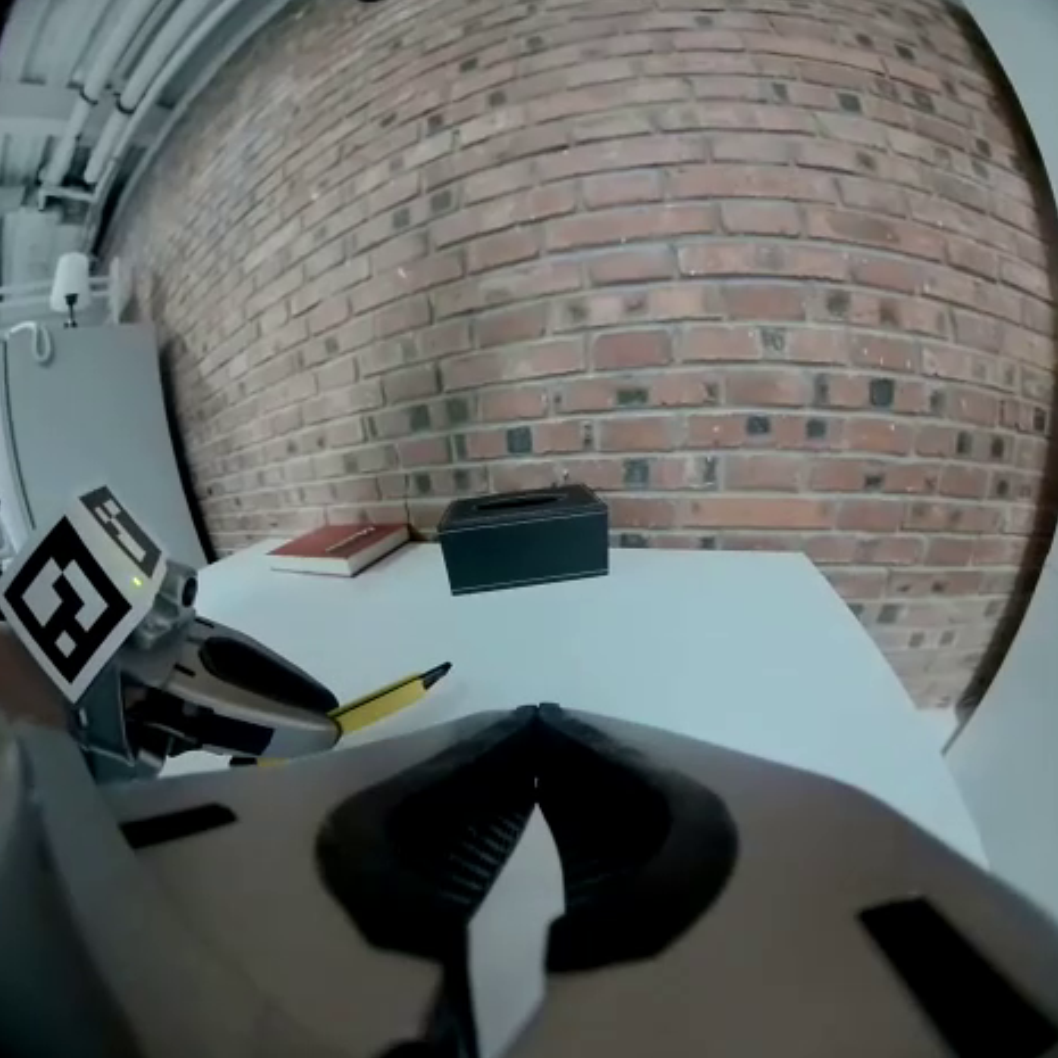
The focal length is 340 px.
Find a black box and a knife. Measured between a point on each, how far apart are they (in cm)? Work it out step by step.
Black box: pixel (522, 538), depth: about 39.6 cm
Knife: pixel (390, 695), depth: about 19.0 cm
Difference in the image plane: about 11.7 cm
Depth difference = 39.6 - 19.0 = 20.6 cm
Total distance = sqrt(difference in the image plane^2 + depth difference^2) = sqrt(11.7^2 + 20.6^2) = 23.7 cm
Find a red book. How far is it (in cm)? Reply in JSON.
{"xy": [337, 547], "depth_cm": 54.1}
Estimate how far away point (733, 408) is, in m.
0.411
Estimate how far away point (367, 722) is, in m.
0.180
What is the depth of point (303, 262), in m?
0.491
